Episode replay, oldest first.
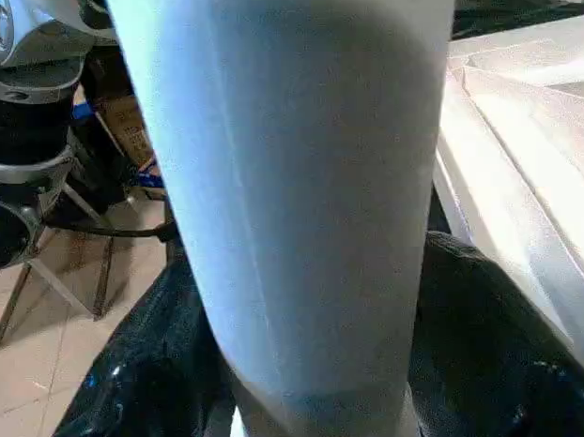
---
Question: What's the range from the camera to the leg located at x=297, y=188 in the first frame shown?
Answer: The camera is separated from the leg located at x=297, y=188 in the first frame shown by 50 mm.

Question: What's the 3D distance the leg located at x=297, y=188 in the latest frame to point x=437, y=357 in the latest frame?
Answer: Between the leg located at x=297, y=188 in the latest frame and point x=437, y=357 in the latest frame, the distance is 51 mm.

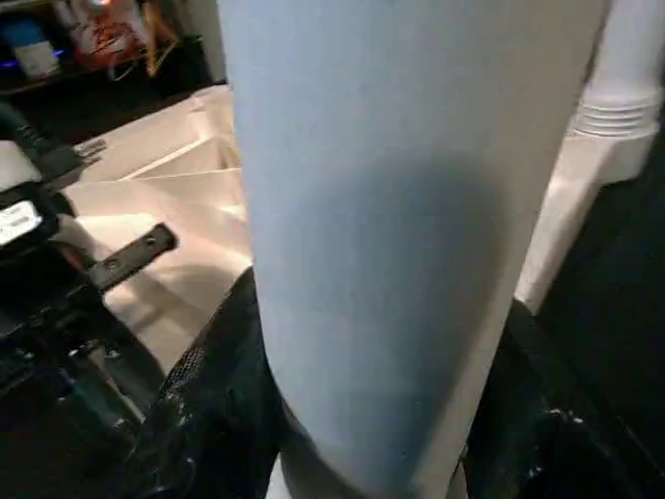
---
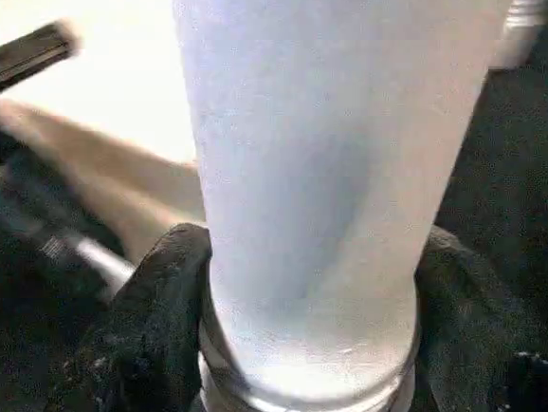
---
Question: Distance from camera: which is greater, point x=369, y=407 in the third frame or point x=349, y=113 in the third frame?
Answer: Of the pair point x=369, y=407 in the third frame and point x=349, y=113 in the third frame, the one farther out is point x=369, y=407 in the third frame.

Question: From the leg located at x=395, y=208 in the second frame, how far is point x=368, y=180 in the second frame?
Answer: The distance of the leg located at x=395, y=208 in the second frame from point x=368, y=180 in the second frame is about 5 mm.

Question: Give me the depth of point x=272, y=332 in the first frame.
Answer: Point x=272, y=332 in the first frame sits 63 mm from the camera.

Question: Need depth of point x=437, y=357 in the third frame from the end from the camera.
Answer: Measured from the camera, point x=437, y=357 in the third frame from the end is 75 mm away.

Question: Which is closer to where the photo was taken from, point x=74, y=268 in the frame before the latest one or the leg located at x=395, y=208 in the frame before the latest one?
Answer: From the camera's viewpoint, the closer of point x=74, y=268 in the frame before the latest one and the leg located at x=395, y=208 in the frame before the latest one is the leg located at x=395, y=208 in the frame before the latest one.

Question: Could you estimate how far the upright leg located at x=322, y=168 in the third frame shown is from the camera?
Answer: The upright leg located at x=322, y=168 in the third frame shown has a depth from the camera of 49 mm.

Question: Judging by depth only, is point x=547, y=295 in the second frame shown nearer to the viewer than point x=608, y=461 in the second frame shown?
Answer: no

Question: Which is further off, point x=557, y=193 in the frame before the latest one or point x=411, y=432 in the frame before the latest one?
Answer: Ranking point x=557, y=193 in the frame before the latest one and point x=411, y=432 in the frame before the latest one by depth, the farther comes out as point x=557, y=193 in the frame before the latest one.

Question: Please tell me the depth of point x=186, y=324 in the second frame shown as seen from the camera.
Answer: Along the camera's viewing axis, point x=186, y=324 in the second frame shown is 252 mm out.

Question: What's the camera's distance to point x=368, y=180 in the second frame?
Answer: Point x=368, y=180 in the second frame is at a depth of 47 mm.

